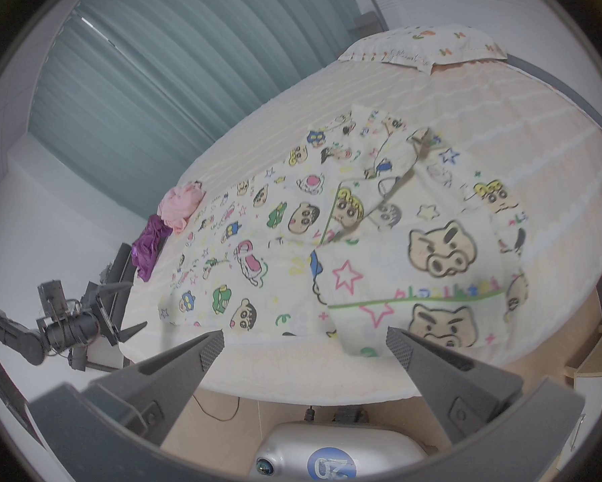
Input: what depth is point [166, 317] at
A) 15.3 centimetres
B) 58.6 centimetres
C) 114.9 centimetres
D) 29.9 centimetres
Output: D
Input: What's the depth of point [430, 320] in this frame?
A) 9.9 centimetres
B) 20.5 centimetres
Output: A
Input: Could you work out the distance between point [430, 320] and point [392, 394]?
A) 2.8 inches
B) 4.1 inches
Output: A
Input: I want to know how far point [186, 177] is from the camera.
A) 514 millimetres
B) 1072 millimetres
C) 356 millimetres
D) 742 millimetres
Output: B
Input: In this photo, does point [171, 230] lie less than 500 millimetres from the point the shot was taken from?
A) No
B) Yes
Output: A
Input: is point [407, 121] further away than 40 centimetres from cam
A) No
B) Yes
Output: A
